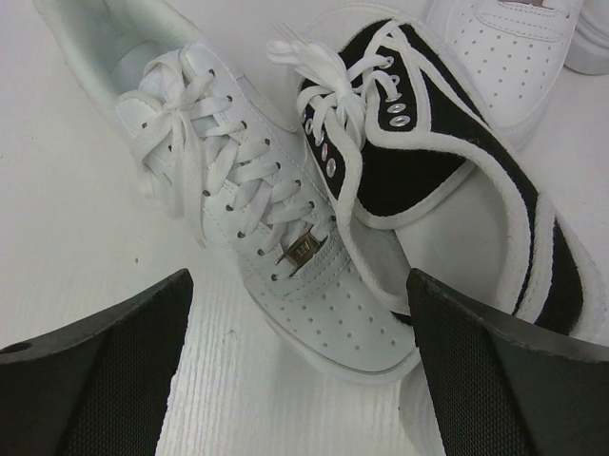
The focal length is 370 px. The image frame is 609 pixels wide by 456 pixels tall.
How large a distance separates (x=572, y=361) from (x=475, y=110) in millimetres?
148

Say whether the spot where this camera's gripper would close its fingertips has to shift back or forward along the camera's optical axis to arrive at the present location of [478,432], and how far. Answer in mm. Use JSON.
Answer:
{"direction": "back", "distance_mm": 59}

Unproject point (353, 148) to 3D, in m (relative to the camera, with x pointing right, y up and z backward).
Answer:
(0.025, 0.039, -0.179)

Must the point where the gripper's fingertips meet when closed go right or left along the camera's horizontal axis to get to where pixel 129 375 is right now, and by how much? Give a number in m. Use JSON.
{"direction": "left", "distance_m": 0.043}

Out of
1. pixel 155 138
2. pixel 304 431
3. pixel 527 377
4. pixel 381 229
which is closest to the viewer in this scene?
pixel 527 377

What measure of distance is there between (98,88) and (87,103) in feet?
0.403

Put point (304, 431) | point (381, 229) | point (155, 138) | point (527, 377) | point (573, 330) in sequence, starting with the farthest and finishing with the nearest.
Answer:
point (304, 431)
point (381, 229)
point (155, 138)
point (573, 330)
point (527, 377)

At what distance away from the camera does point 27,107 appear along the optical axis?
293mm

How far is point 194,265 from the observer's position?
252mm

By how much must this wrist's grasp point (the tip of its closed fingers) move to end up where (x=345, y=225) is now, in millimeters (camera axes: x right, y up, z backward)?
(22, 22, -21)

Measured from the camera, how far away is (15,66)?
30.5cm

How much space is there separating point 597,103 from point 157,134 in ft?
1.009

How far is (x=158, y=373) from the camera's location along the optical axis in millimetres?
114

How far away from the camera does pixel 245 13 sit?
1.018ft

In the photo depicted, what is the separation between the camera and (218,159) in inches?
6.69

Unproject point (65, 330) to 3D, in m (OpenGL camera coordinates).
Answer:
(-0.057, -0.025, -0.089)

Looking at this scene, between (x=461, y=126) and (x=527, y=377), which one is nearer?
(x=527, y=377)

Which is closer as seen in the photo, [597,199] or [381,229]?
[381,229]

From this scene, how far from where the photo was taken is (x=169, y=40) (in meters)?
0.211

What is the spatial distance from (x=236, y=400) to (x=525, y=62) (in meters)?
0.267

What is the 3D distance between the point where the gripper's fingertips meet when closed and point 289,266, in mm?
30

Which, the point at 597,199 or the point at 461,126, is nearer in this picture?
the point at 461,126

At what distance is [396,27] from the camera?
0.208 m

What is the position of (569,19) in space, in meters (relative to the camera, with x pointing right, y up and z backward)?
(0.157, 0.123, -0.216)

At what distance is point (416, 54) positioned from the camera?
19.1cm

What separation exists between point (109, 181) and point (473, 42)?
0.263m

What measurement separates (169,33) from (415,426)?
0.871 ft
